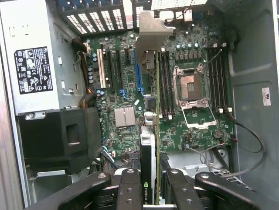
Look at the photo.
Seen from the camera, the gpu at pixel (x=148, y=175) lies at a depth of 12.4 cm.
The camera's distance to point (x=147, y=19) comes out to 11.8 cm.
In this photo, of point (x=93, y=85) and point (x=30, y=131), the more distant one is point (x=93, y=85).
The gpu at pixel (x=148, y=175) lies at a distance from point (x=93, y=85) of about 30.7 cm.
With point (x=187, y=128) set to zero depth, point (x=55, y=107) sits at -14.5 cm.
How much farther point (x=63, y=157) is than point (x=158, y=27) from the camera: 13.9 cm.
